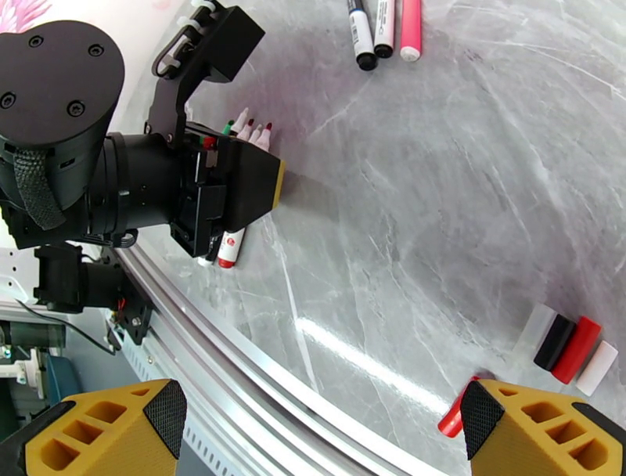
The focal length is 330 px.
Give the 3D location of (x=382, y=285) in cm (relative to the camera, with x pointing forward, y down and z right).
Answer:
(21.5, 3.0, 4.0)

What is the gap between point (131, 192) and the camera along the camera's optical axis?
15.2cm

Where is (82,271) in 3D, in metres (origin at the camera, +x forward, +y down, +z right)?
(0.335, 0.041, -0.305)

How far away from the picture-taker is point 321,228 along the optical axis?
0.803 feet

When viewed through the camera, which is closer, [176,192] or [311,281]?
[176,192]

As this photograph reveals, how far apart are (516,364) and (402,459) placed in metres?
0.102

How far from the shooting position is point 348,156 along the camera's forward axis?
241 millimetres

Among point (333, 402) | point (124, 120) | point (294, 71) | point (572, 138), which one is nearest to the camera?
point (572, 138)

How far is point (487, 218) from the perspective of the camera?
0.183 metres

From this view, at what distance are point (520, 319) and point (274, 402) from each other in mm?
199

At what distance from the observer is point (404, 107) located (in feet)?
0.724

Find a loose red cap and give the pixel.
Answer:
(453, 419)

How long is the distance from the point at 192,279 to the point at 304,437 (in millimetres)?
190

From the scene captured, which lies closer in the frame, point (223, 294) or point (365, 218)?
point (365, 218)

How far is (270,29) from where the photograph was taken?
314mm

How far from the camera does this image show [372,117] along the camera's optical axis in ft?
0.766

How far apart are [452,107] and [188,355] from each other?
1.089 feet

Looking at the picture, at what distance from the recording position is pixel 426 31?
21.6 centimetres
